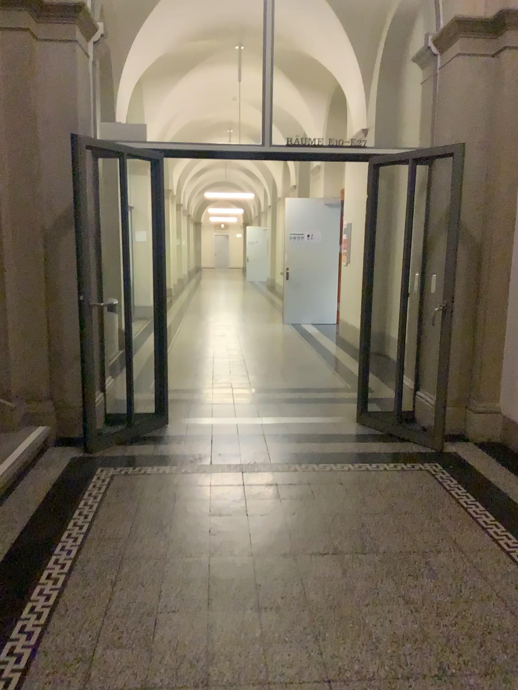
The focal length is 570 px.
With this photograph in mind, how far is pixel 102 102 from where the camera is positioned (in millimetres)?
4508

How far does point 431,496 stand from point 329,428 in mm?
1278

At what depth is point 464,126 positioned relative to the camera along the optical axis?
426 centimetres

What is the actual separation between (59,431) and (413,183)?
3421 mm

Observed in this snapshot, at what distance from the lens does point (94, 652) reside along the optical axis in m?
2.02

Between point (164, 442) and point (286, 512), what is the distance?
138 cm

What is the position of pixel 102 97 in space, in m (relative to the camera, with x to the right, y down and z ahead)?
(-1.22, -1.88, 4.50)

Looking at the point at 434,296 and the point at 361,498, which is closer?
the point at 361,498

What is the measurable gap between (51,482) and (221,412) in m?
1.73

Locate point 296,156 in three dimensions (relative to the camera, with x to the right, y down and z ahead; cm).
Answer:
(30, -139, 441)

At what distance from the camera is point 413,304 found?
15.7 feet

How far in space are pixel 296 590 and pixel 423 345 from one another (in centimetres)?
278

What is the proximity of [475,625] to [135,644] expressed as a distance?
1285 millimetres

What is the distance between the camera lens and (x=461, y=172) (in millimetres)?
4285

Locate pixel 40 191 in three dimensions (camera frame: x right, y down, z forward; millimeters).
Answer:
(-1509, -1015, 3984)

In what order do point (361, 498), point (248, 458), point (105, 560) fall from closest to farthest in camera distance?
point (105, 560) → point (361, 498) → point (248, 458)

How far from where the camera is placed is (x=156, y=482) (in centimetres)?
348

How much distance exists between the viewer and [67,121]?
4.09 meters

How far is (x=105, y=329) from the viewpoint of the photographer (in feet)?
15.4

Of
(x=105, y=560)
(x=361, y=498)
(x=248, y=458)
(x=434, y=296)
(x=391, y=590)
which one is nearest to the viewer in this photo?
(x=391, y=590)

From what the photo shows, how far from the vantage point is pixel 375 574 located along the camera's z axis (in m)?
2.53

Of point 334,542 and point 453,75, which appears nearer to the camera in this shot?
point 334,542
